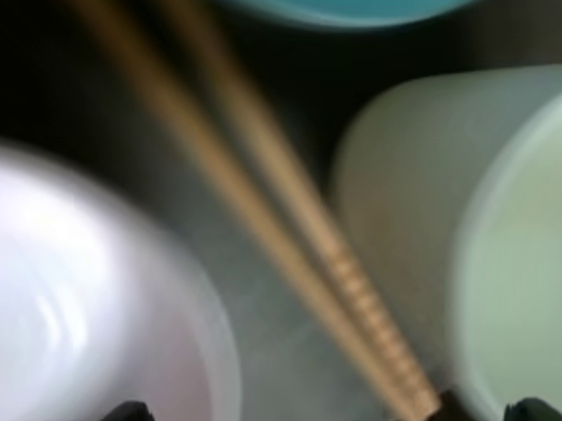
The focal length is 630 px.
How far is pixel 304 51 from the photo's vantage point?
0.171 metres

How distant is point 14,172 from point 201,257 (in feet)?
0.172

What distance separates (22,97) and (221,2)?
5.4cm

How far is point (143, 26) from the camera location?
0.518ft

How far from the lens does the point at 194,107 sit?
6.56 inches

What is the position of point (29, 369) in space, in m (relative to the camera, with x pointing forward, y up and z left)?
(0.171, -0.042, 0.066)

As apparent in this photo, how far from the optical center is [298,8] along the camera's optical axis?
0.123 metres

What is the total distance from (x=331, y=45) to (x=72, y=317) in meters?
0.101

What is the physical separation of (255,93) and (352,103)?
29mm

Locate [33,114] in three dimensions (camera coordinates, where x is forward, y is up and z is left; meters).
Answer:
(0.156, 0.023, 0.060)

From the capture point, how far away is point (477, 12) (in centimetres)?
18.3

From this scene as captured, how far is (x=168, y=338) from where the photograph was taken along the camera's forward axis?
0.181 meters

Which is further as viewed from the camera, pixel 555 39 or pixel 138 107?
pixel 555 39

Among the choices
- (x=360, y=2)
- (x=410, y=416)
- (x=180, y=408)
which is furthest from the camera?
(x=410, y=416)

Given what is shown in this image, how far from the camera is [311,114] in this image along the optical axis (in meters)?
0.177

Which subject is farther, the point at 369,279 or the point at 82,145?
the point at 369,279

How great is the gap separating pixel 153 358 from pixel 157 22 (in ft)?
0.302

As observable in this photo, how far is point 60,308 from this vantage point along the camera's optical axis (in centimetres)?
16.9

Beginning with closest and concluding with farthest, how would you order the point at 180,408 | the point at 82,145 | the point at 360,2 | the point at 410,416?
1. the point at 360,2
2. the point at 82,145
3. the point at 180,408
4. the point at 410,416

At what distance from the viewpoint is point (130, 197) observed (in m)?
0.168

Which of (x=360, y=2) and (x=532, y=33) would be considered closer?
(x=360, y=2)

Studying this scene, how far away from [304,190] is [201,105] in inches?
1.49

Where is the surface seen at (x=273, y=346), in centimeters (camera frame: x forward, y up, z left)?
(19.2, -4.1, 0.2)
